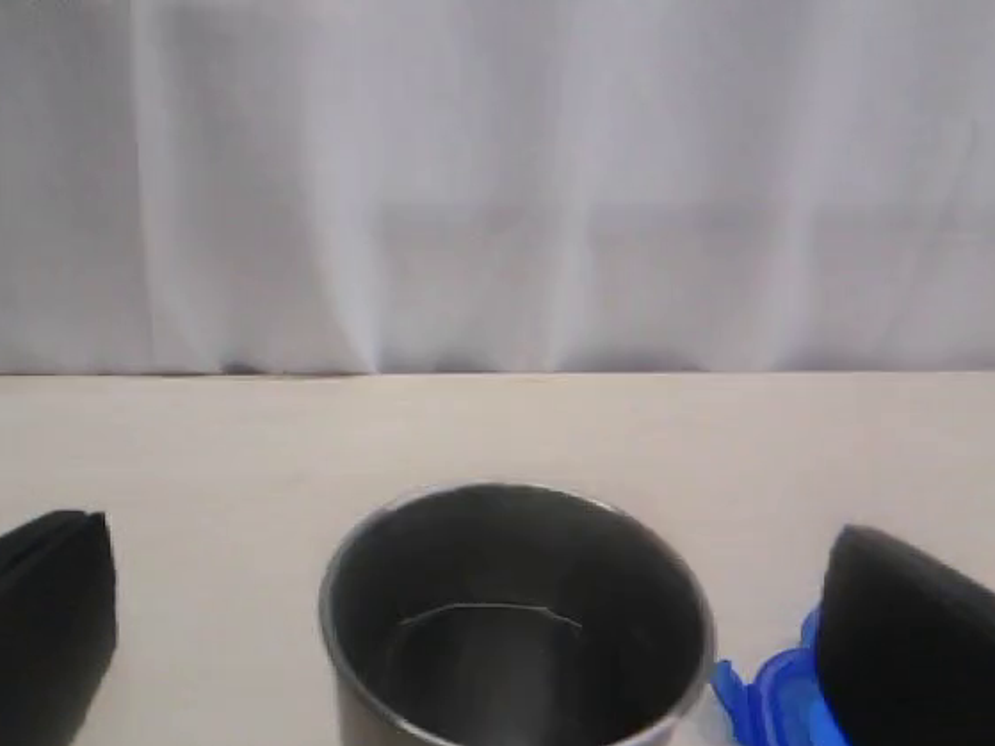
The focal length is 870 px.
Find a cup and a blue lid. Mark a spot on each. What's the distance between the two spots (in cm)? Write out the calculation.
Cup: at (520, 640), depth ≈ 25.0 cm
Blue lid: at (780, 716), depth ≈ 35.3 cm
Difference across the image ≈ 12.4 cm
Depth difference = 35.3 − 25.0 = 10.3 cm
Distance = √(difference across the image² + depth difference²) = √(12.4² + 10.3²) = 16.1 cm
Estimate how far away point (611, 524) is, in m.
0.232
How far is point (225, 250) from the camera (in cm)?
53.2
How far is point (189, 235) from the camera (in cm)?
52.5
